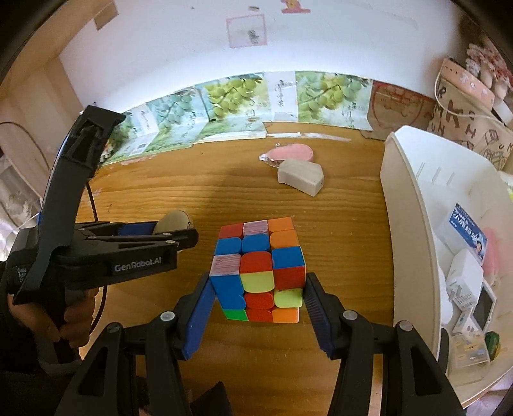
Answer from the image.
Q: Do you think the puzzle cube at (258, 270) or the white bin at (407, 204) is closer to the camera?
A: the puzzle cube
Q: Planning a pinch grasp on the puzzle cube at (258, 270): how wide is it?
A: 5.2 cm
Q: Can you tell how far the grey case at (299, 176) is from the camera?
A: 24.1 cm
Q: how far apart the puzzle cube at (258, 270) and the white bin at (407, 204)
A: 16.2 cm
